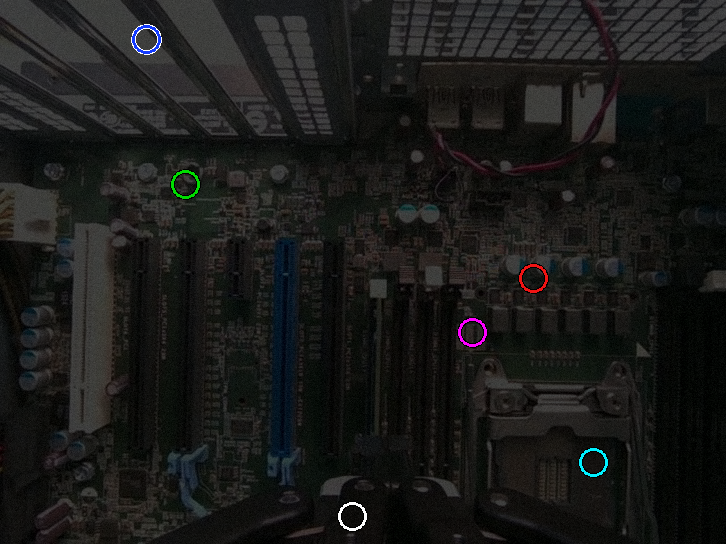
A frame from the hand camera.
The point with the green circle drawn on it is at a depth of 7.7 inches.
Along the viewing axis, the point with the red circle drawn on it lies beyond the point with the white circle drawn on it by 4.3 inches.
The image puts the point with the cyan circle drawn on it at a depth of 7.4 inches.
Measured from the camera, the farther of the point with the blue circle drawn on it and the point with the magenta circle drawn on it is the point with the magenta circle drawn on it.
